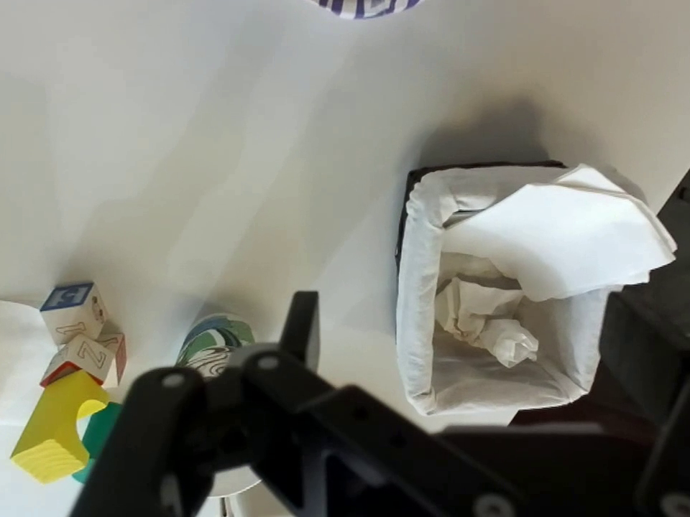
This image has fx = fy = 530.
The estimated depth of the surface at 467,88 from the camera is 363 millimetres.
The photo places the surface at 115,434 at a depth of 93 millimetres.
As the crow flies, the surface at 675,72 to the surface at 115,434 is 435 millimetres.
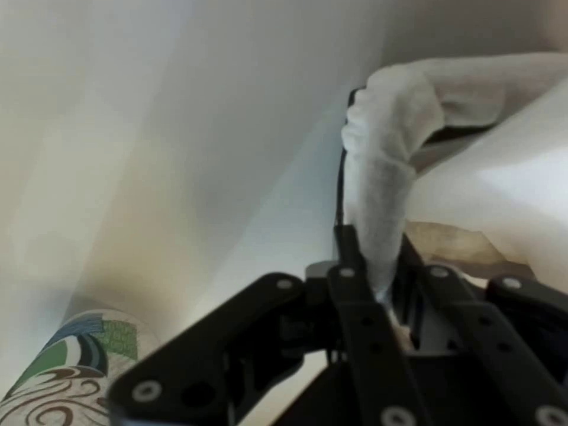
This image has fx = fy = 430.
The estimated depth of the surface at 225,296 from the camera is 253 millimetres.
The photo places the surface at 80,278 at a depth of 239 millimetres.
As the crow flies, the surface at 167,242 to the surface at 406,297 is 142 millimetres.
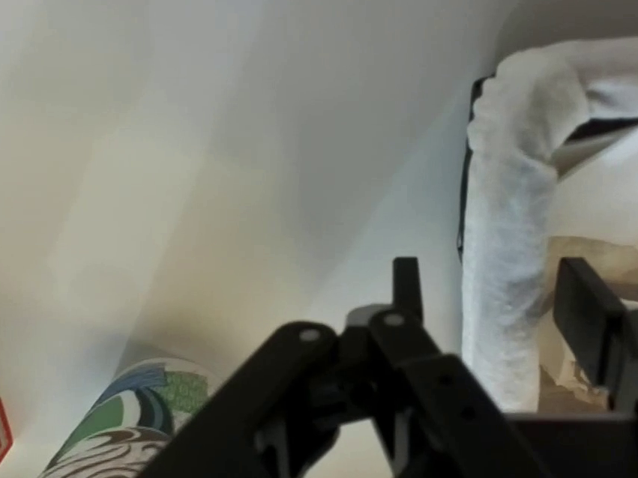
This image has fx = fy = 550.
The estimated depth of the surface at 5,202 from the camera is 234 millimetres.
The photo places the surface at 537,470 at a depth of 71 millimetres.
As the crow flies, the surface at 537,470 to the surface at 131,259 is 205 millimetres.
